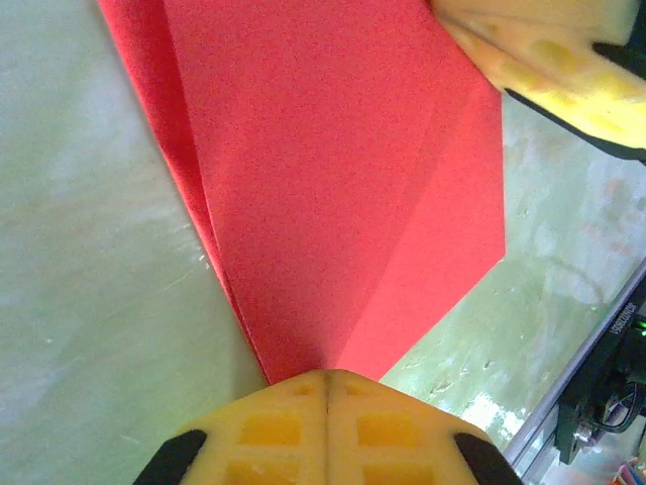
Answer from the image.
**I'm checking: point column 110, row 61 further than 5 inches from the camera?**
no

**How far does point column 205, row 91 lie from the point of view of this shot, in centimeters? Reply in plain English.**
From the lens, point column 205, row 91 is about 6.1 centimeters away.

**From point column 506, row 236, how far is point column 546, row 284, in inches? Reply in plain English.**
Measured point to point, point column 506, row 236 and point column 546, row 284 are 2.4 inches apart.

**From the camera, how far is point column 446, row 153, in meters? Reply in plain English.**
Relative to the camera, point column 446, row 153 sits at a depth of 0.106 meters.

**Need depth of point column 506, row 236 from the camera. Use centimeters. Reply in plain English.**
The z-distance from the camera to point column 506, row 236 is 14.3 centimeters.

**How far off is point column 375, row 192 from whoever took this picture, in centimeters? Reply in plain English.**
The distance between the lens and point column 375, row 192 is 9.2 centimeters.

